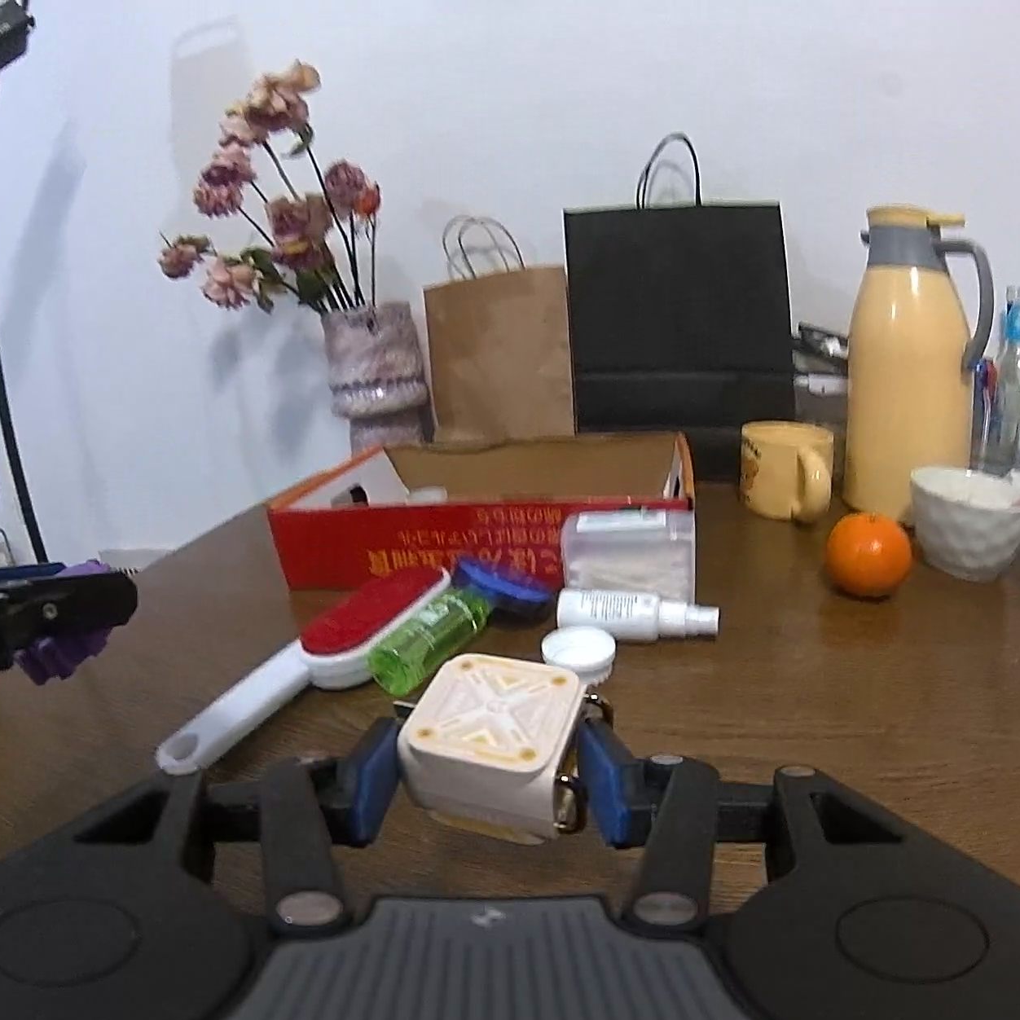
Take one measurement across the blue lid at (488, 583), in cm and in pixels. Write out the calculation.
Actual span: about 6.4 cm
Edges: (453, 574), (550, 601)
Span in pixels = sqrt((550 - 453)^2 + (601 - 574)^2) = 101 px
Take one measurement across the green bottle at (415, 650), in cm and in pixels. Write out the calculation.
Actual span: about 8.3 cm
Edges: (376, 682), (482, 597)
Span in pixels = sqrt((482 - 376)^2 + (682 - 597)^2) = 136 px
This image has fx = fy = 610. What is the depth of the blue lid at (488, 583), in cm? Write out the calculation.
Distance from the camera = focal length * actual span / span in pixels = 610 * 6.4 / 101 = 38.7 cm
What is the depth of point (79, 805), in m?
0.26
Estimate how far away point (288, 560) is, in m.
0.48
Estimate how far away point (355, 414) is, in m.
0.76
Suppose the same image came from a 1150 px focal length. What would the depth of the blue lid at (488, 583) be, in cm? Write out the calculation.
Distance from the camera = focal length * actual span / span in pixels = 1150 * 6.4 / 101 = 72.9 cm
